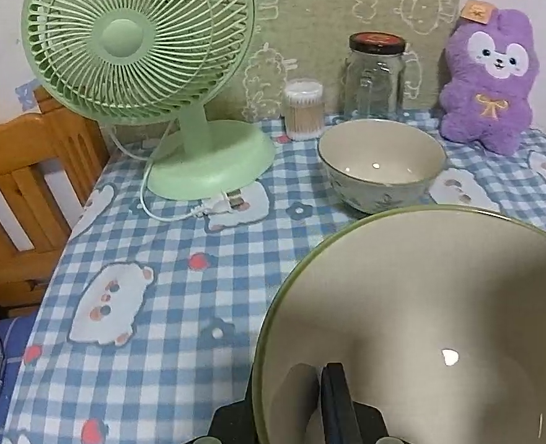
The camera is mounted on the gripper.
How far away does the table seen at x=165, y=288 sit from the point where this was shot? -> 33.4 centimetres
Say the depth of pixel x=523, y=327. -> 11.8 centimetres
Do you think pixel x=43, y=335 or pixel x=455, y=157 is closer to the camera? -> pixel x=43, y=335
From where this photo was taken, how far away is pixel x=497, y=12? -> 42.0 centimetres
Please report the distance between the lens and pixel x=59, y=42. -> 26.4 centimetres
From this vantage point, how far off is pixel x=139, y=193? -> 45.8 centimetres
